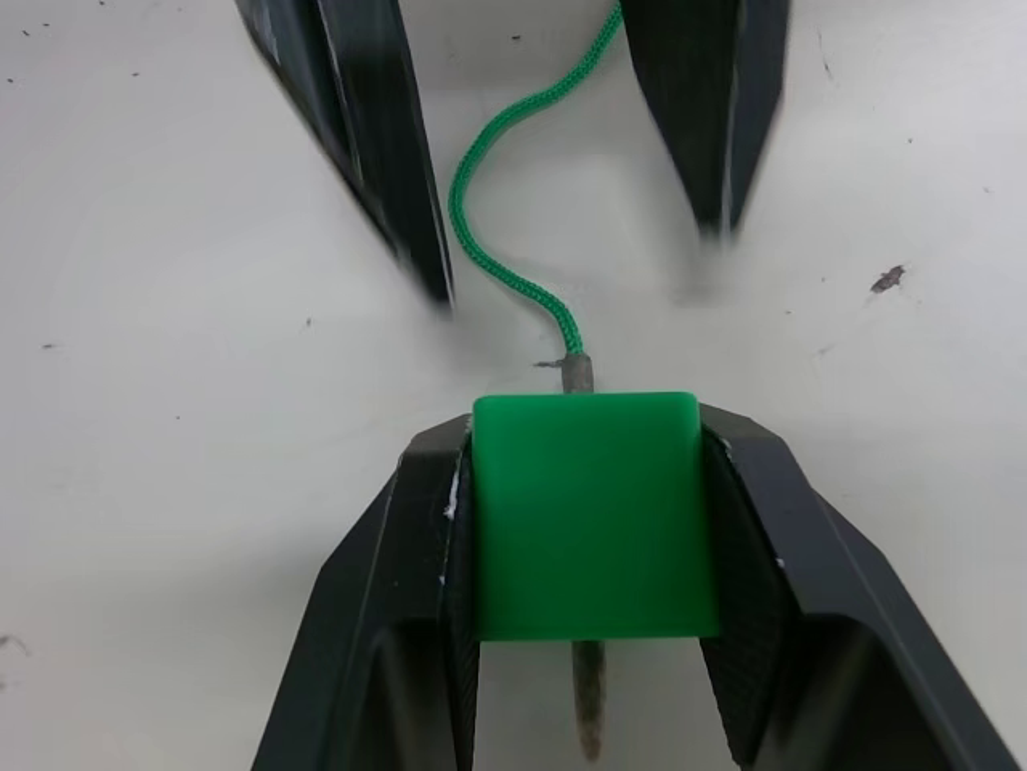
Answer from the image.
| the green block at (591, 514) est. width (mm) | 28 |
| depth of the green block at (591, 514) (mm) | 76 |
